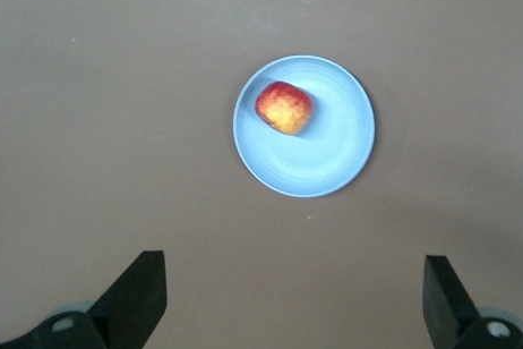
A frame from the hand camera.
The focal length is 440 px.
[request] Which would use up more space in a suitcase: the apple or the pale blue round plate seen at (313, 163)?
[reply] The pale blue round plate.
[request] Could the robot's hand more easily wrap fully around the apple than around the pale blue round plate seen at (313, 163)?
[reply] Yes.
